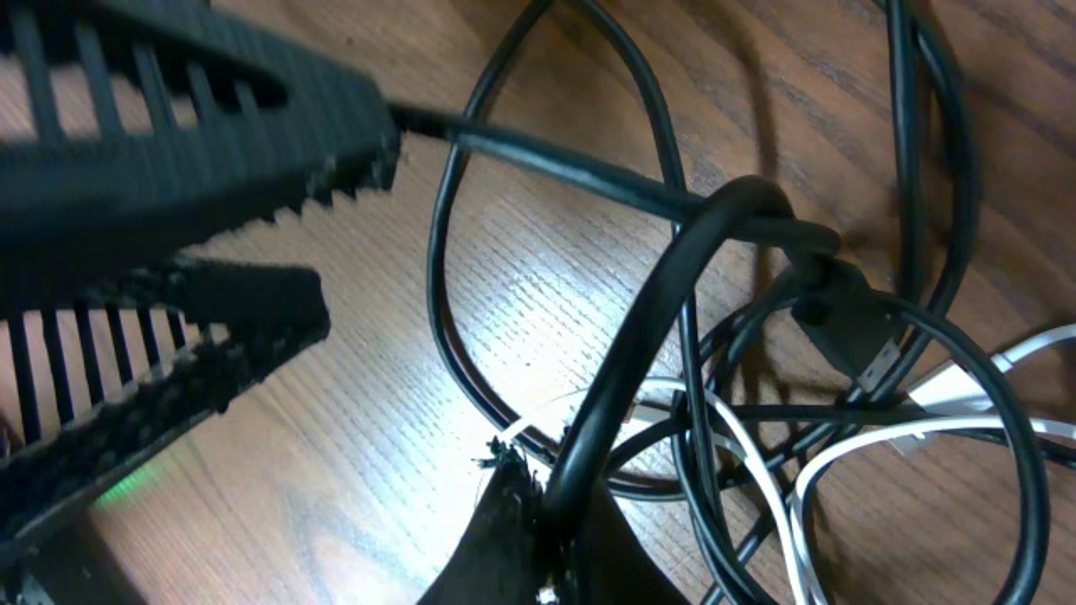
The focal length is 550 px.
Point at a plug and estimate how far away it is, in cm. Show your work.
Location: (838, 311)
Opposite edges: (820, 352), (878, 304)
Span in the image = √((878 − 820)² + (352 − 304)²) = 75 px
Actual span ≈ 1.8 cm
Distance from the camera = focal length × actual span / span in the image = 550 × 1.8 / 75 = 13.2 cm
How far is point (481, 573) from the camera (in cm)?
6.1
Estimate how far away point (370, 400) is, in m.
0.22
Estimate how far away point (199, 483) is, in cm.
28.3
